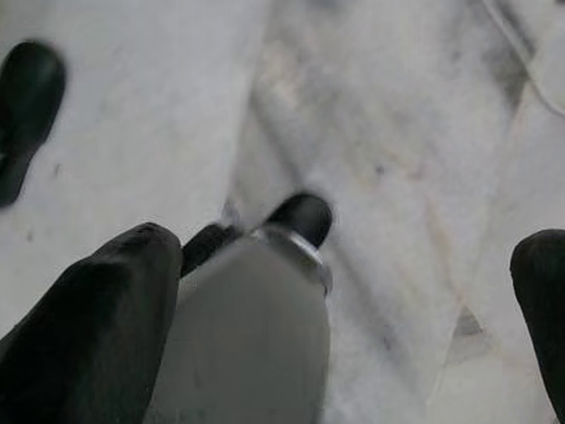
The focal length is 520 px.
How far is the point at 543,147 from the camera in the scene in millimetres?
631

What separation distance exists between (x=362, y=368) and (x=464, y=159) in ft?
0.96

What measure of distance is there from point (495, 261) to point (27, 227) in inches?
22.50

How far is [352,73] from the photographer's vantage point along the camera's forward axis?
612 mm

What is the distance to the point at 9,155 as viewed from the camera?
1.659ft

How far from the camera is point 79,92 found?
59.6 cm

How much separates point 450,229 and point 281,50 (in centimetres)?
30.0

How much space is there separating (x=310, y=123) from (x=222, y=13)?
0.16 meters

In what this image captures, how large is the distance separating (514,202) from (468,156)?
8.5cm

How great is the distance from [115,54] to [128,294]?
1.898ft

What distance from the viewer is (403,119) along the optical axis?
0.62 m

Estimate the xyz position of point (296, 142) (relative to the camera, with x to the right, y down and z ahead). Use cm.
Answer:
(1.7, -8.3, 61.9)

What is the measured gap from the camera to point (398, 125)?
62.2 centimetres

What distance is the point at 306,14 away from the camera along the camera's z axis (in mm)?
602

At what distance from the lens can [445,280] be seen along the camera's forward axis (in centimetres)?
64.7

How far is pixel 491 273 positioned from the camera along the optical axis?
0.65 m

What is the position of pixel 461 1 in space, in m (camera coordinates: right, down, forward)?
(0.211, -0.247, 0.605)

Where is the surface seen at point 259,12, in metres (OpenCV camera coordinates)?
(-0.026, -0.229, 0.598)
